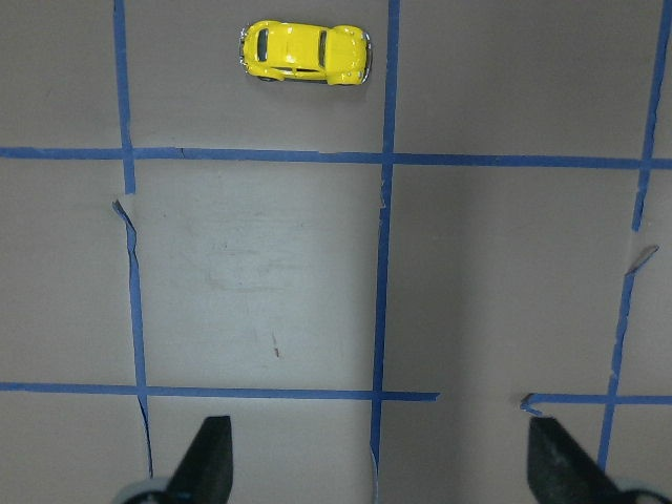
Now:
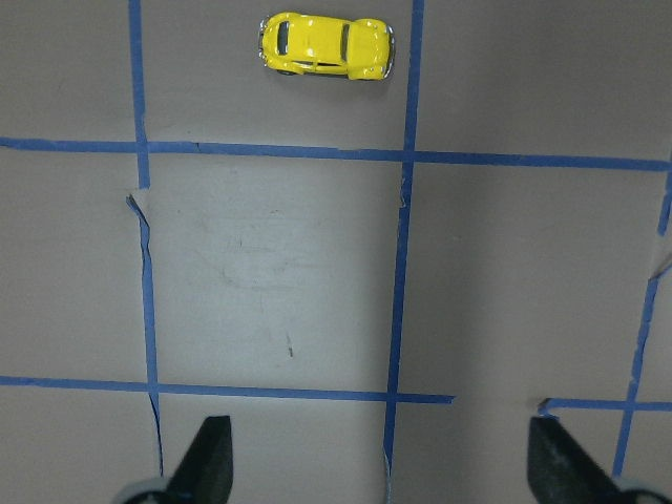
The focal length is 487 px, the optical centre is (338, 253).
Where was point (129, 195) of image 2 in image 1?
[116, 201]
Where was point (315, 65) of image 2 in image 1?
[294, 71]
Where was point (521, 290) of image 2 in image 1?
[501, 287]
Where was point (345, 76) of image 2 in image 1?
[324, 81]
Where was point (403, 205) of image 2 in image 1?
[383, 206]
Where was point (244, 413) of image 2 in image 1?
[232, 414]
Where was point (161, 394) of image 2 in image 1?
[149, 396]
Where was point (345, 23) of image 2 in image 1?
[323, 30]
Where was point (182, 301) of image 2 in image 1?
[169, 304]
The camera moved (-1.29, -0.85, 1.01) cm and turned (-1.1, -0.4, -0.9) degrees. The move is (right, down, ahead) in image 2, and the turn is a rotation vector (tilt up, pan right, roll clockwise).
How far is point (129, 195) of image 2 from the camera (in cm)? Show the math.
In image 1: (116, 201)
Lens distortion: small
Corrected for the turn = (116, 201) rotated by (1.1, 0.4, 0.9) degrees = (121, 188)
Disparity in x = 121 - 129 = -8 px, too small to triangulate
Depth by eye ≈ 45.1 cm
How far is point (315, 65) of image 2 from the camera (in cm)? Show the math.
In image 1: (294, 71)
Lens distortion: small
Corrected for the turn = (294, 71) rotated by (1.1, 0.4, 0.9) degrees = (300, 60)
Disparity in x = 300 - 315 = -15 px
Pixels from centre = 300 - 338 = -38 px
Depth = (focal length * move right - pixels from centre * move ahead) / disparity = (487 * (-1.29) - (-38) * 1.01) / (-15) = (-628.23 - (-38.38)) / (-15) = -589.85 / (-15) = 39.3 cm
